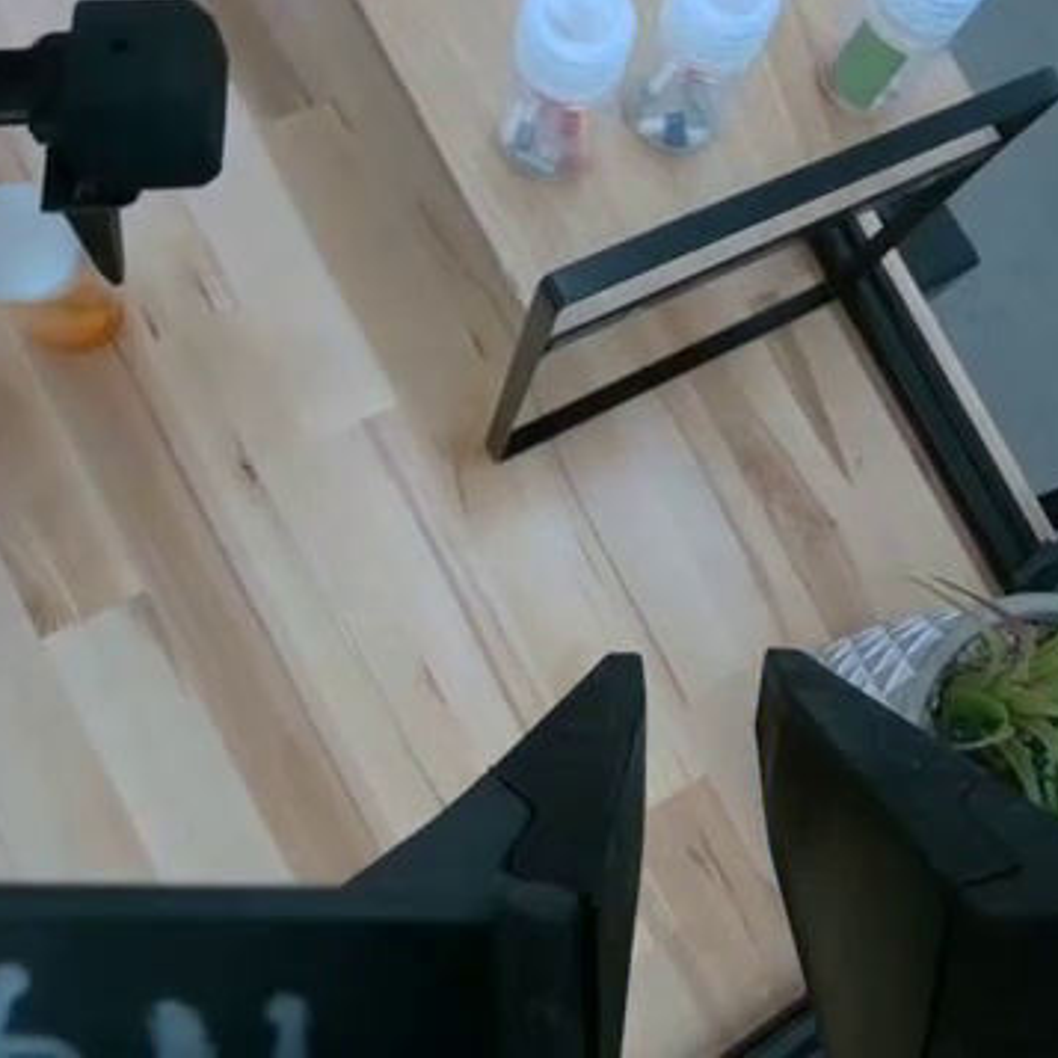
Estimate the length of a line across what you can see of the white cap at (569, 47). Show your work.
Physical size ≈ 3.1 cm
Opposite edges: (517, 47), (629, 47)
Apparent size = 629 - 517 = 112 px
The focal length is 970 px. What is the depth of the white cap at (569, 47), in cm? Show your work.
Depth = focal length × physical size / apparent size = 970 × 3.1 / 112 = 26.8 cm
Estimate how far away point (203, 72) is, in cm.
29.3
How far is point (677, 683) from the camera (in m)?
0.45
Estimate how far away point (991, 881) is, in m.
0.06
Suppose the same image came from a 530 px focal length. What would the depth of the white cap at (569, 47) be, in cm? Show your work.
Depth = focal length × physical size / apparent size = 530 × 3.1 / 112 = 14.7 cm
